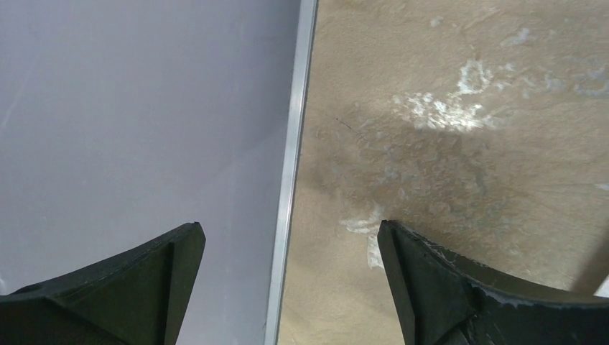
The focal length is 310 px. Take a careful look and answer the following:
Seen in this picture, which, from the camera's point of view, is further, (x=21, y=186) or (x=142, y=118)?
(x=142, y=118)

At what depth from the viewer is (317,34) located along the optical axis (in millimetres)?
153

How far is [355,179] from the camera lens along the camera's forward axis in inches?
6.21

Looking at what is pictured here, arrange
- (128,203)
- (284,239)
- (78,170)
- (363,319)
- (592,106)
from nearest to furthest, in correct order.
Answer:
(592,106)
(78,170)
(128,203)
(363,319)
(284,239)

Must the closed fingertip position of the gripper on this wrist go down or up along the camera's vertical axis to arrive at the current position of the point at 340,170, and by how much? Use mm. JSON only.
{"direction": "up", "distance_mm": 27}

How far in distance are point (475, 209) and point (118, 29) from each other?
166 mm

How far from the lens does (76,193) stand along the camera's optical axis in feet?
0.421

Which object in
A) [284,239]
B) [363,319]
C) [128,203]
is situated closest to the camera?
[128,203]

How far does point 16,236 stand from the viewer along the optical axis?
11.4cm

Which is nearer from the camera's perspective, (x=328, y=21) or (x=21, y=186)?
(x=21, y=186)

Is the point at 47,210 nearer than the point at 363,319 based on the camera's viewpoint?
Yes

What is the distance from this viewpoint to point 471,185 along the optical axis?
0.129m

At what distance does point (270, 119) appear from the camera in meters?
0.185

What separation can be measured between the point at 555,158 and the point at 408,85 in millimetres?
61

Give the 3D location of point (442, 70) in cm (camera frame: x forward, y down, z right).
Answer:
(12.6, -4.3, 5.5)

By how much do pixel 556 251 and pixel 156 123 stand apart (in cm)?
18.0

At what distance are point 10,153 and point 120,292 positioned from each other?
73mm

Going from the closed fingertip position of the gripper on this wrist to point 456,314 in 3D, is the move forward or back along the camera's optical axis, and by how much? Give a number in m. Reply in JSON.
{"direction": "back", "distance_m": 0.069}

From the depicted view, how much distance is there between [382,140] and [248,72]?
8.9 centimetres

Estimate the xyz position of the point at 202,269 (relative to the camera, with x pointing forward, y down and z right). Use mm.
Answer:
(199, 61, -69)

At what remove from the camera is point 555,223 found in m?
0.115

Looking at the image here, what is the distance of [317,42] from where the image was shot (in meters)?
0.154

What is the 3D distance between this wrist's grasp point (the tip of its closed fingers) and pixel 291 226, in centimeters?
4.1

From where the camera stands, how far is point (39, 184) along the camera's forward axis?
11.8 cm

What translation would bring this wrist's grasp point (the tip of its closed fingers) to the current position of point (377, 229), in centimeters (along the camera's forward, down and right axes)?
(0.8, 0.2, 4.2)

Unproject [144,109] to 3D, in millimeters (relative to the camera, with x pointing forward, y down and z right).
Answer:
(143, -31, -77)

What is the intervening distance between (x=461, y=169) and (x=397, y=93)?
0.043 metres
